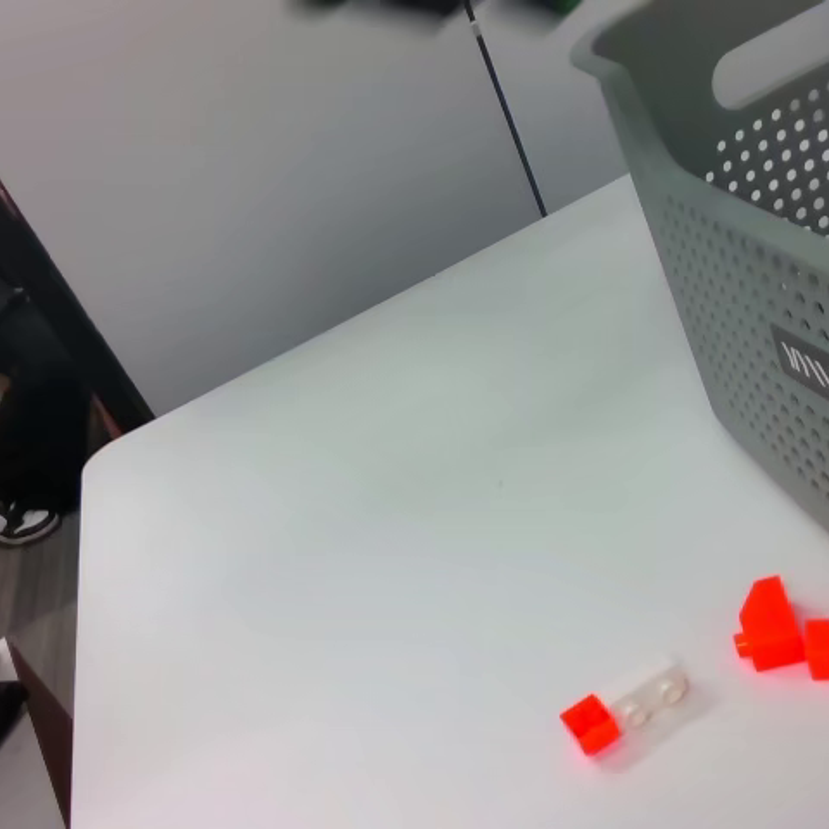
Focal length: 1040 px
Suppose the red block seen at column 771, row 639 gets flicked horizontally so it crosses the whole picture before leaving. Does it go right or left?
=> left
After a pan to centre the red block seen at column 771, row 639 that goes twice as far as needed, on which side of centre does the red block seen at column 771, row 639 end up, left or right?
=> left
